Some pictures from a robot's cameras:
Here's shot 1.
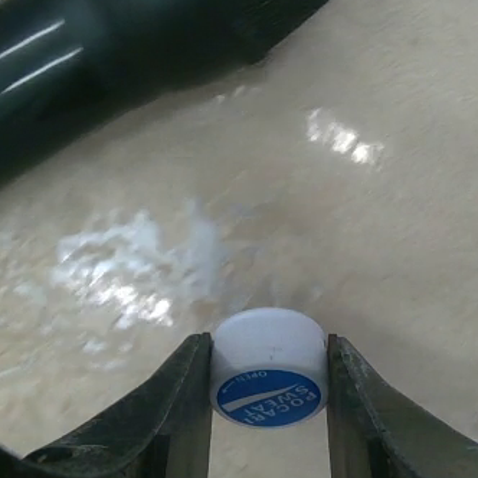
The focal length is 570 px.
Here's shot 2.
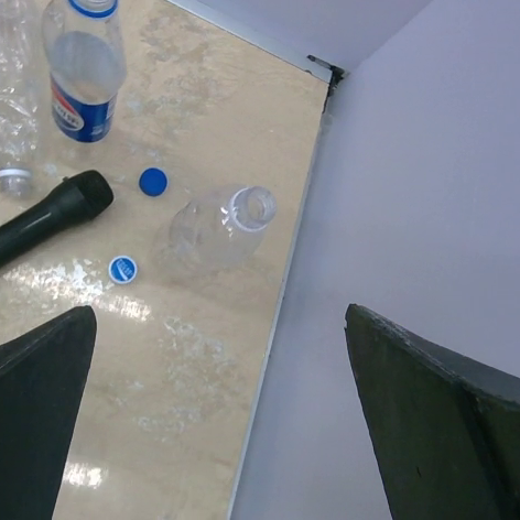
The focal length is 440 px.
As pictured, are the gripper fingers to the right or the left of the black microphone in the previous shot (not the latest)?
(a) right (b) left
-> (a)
